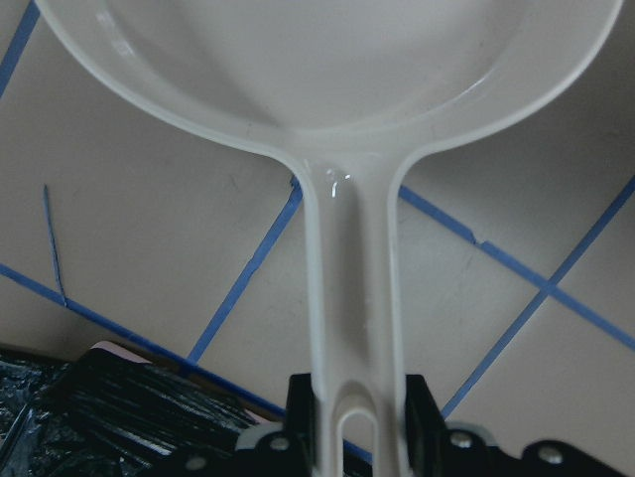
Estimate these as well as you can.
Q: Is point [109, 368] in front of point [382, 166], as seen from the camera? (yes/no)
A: No
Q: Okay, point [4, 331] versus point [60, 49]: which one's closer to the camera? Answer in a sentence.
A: Point [60, 49] is closer.
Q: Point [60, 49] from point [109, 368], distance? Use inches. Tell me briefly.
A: Around 10.2 inches.
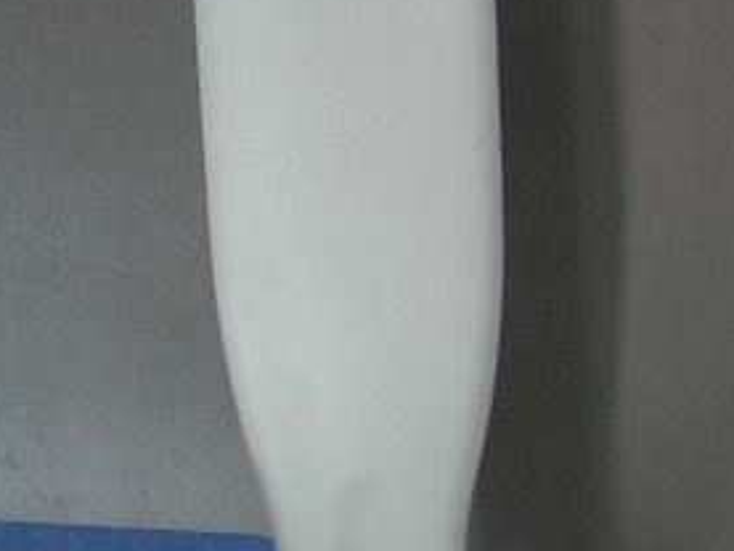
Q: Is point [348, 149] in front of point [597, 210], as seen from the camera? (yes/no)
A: Yes
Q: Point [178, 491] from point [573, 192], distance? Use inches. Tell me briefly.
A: Around 3.4 inches.
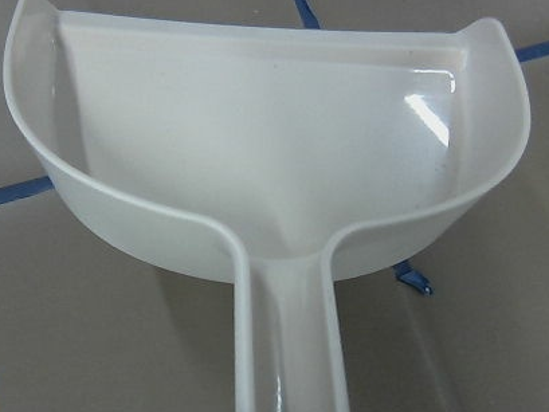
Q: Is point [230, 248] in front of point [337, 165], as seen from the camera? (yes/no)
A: Yes
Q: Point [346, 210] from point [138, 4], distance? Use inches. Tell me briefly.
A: Around 8.5 inches.
